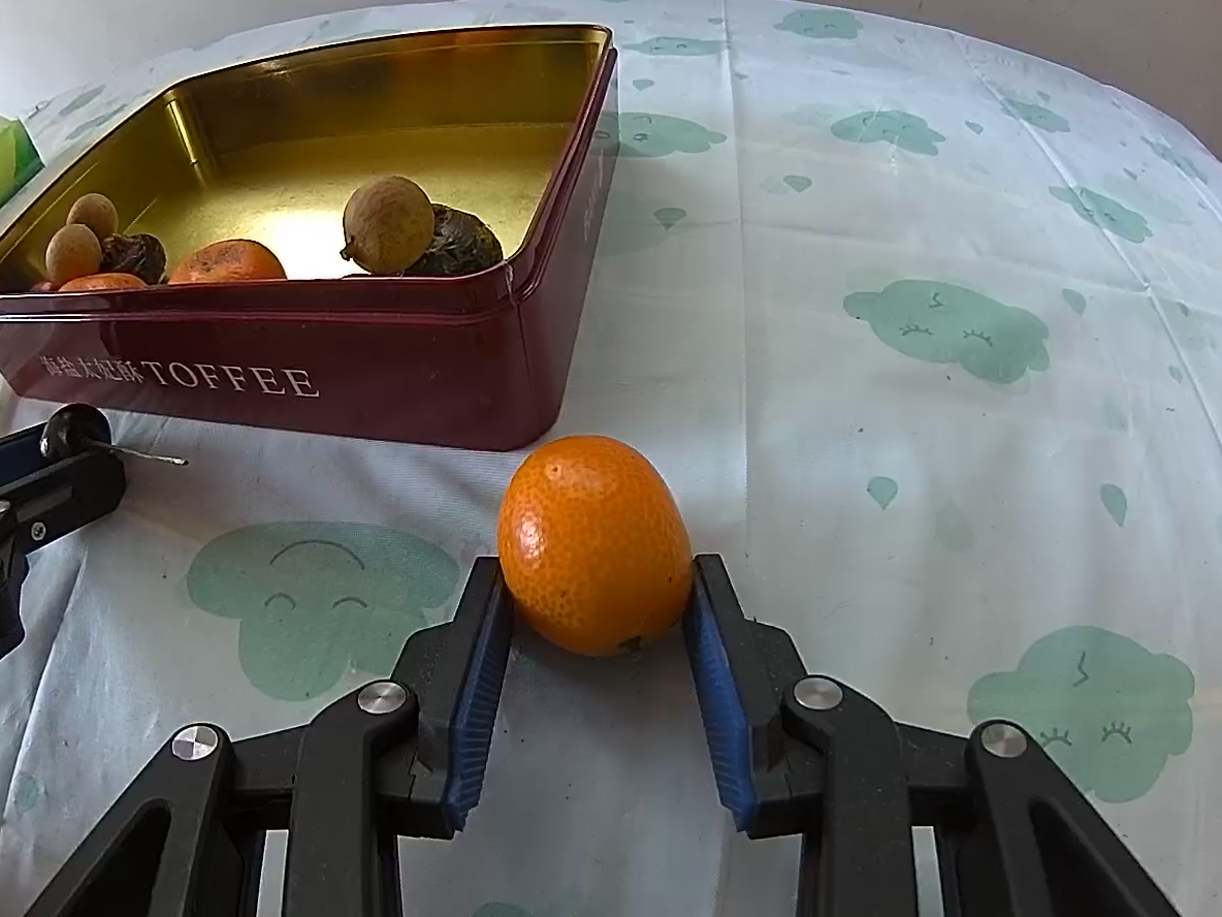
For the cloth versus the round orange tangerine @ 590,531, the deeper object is the cloth.
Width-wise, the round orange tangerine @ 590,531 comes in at 3 cm.
